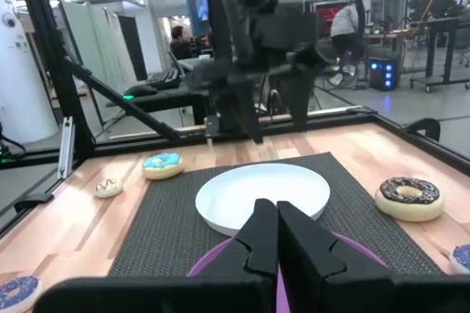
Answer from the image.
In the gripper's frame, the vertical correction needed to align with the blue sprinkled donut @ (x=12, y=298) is 18.7 cm down.
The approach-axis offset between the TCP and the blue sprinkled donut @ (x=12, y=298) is 14.4 cm.
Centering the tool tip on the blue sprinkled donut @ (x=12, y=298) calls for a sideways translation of 25.5 cm left.
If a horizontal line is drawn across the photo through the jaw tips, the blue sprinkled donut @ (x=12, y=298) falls below it.
